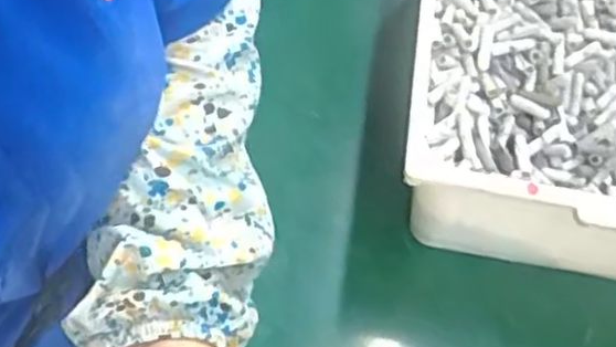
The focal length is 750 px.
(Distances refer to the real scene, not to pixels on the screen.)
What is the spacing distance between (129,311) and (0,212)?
0.09m

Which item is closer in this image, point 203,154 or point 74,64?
point 74,64

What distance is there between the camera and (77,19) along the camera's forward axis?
0.23 meters

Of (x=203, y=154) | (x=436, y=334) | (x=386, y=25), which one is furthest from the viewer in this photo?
(x=386, y=25)

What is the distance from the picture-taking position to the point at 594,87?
1.889 feet

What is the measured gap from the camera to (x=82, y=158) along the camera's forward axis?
25.5 cm

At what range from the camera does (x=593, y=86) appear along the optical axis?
57.6 cm

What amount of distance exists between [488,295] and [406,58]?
0.715ft

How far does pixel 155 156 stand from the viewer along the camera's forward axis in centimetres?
33.2

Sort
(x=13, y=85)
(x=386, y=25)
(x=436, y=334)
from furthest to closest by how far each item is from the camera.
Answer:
(x=386, y=25), (x=436, y=334), (x=13, y=85)

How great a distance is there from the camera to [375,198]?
57.6 cm

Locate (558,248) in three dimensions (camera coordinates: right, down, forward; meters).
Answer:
(0.164, 0.049, 0.493)

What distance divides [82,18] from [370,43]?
45.7 cm

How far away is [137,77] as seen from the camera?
0.27 meters

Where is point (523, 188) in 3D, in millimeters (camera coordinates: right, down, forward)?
(127, 9, 439)

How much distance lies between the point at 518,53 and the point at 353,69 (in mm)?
151

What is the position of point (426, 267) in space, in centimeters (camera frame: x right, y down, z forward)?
(8.5, 6.7, 54.4)

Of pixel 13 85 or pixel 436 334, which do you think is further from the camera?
pixel 436 334

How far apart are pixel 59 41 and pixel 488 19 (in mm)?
403

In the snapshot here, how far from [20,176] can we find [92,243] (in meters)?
0.11

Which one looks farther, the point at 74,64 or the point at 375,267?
the point at 375,267

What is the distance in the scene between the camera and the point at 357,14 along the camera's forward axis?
69.5cm

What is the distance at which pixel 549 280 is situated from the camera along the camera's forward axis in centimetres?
53.2
